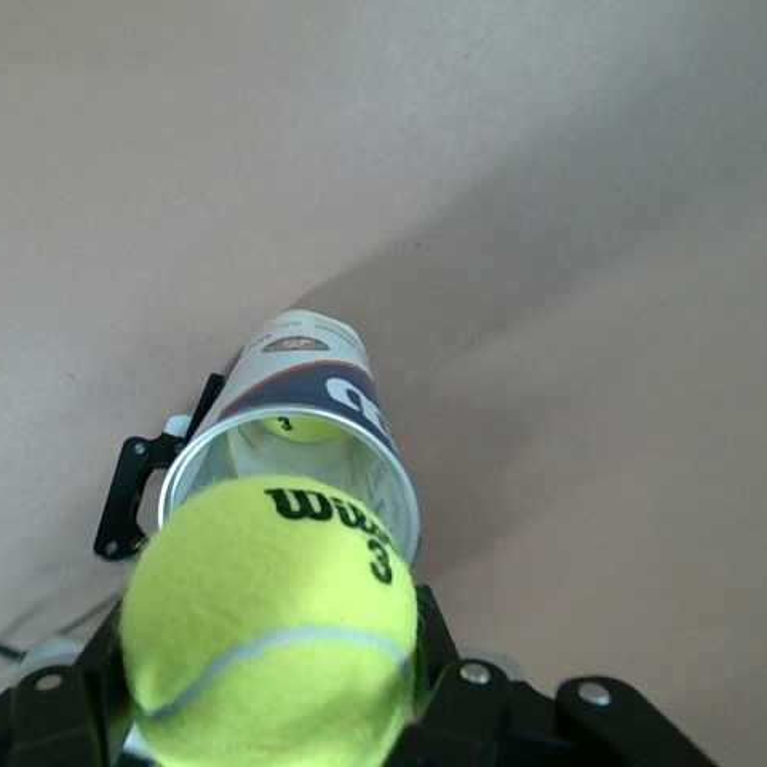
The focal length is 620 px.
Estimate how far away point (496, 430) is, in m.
0.388
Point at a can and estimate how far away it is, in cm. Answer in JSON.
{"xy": [306, 368], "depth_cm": 22.0}
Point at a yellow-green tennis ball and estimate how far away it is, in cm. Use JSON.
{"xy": [270, 619], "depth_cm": 12.2}
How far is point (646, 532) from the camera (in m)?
0.407
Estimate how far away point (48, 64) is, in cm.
33.3
